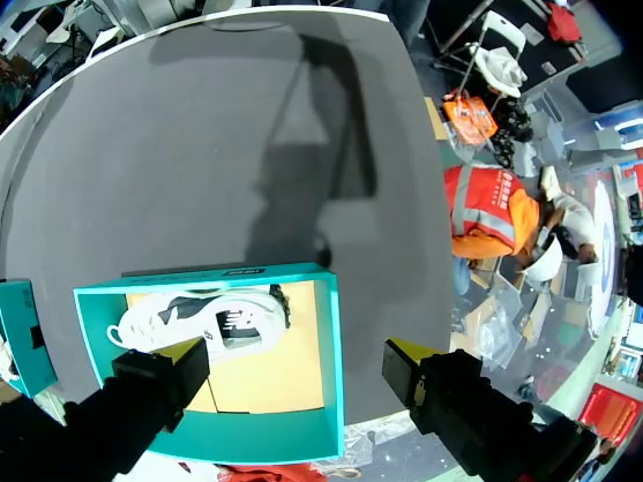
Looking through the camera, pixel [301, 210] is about 40.0 centimeters away.
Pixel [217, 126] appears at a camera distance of 37.8 centimeters.
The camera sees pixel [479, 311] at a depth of 134.3 centimeters.
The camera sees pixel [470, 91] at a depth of 135.0 centimeters.
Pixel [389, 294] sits 42.5 centimeters from the camera.
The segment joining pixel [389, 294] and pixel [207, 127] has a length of 45.0 centimeters.
